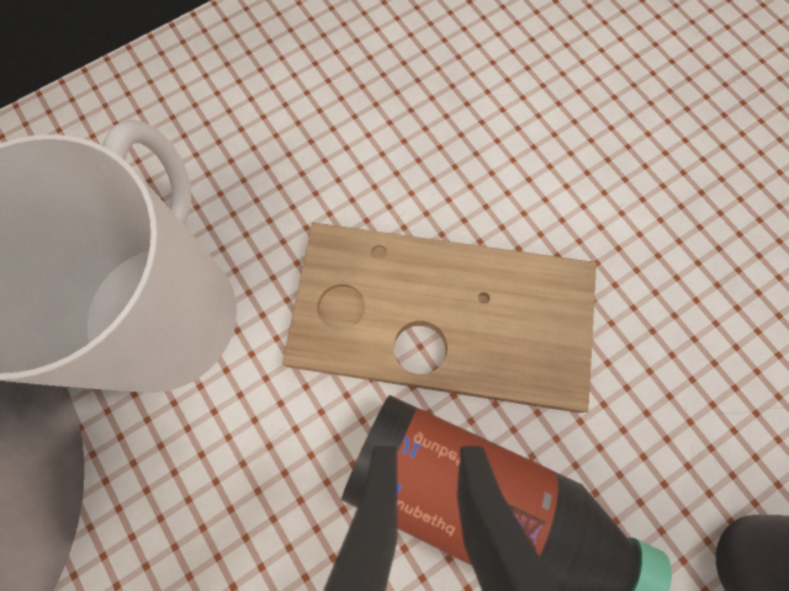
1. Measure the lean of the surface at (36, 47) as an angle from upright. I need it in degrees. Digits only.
0
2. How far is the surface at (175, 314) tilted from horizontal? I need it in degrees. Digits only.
88
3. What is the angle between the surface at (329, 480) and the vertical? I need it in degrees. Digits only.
90
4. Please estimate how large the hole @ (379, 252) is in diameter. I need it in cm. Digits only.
0.9
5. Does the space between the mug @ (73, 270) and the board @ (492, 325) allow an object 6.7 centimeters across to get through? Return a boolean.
false
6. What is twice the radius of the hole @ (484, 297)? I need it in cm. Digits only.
0.7
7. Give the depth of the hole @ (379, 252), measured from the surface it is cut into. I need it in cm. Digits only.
0.3
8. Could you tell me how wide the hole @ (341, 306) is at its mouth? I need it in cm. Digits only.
2.6
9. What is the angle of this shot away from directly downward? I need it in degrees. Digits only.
16
